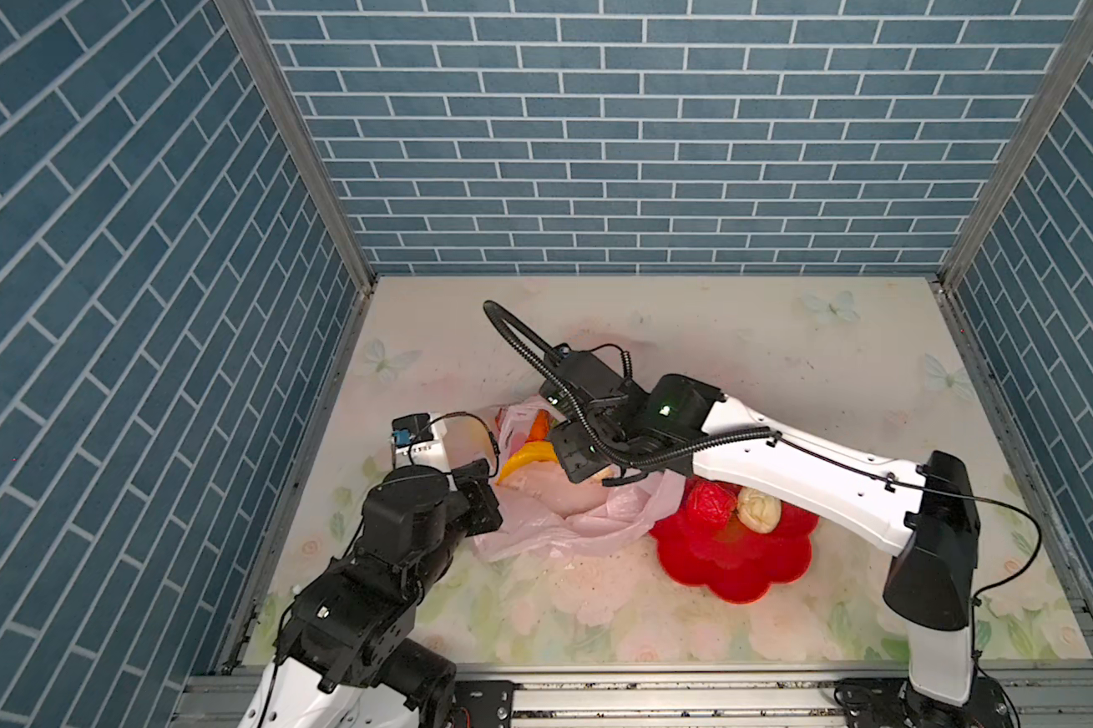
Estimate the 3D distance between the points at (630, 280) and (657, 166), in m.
0.258
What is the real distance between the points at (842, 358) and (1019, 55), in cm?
54.4
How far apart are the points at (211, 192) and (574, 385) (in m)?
0.620
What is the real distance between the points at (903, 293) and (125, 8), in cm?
126.5
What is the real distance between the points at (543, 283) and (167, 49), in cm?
67.6
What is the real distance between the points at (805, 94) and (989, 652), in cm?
83.6
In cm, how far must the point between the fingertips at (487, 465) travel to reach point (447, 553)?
16.0
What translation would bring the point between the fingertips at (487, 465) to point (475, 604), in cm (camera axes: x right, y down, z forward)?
-3.8, 20.8, 9.0
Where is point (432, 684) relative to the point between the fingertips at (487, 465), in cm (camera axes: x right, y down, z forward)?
-3.4, 21.0, -9.7
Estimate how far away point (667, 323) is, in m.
1.163
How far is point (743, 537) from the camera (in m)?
0.892
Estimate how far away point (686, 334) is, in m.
1.154
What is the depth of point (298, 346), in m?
1.035
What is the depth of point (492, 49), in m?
0.911
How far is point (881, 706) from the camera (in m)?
0.750
